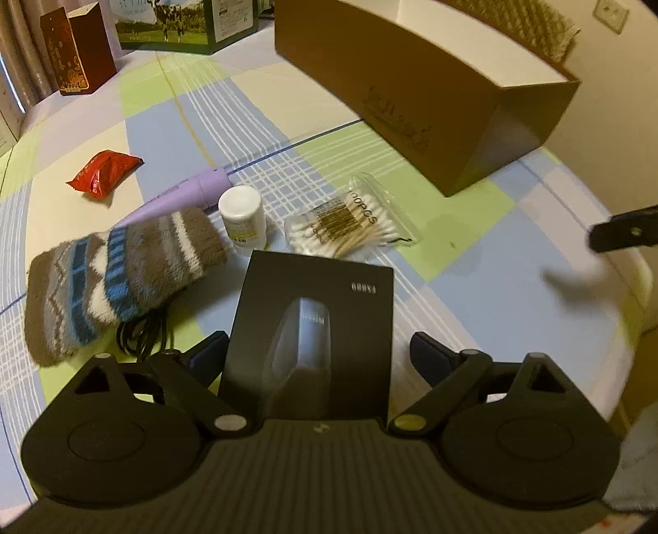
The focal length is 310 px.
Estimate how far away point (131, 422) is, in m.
0.052
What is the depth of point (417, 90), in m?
0.213
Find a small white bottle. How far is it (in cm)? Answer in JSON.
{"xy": [241, 204], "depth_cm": 17.6}
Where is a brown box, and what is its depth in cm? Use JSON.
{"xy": [457, 95], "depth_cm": 18.2}
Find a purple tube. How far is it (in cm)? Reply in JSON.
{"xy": [202, 192], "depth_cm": 20.9}
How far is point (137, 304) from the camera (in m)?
0.136
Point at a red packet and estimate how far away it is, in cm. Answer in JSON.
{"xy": [103, 171], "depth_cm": 21.4}
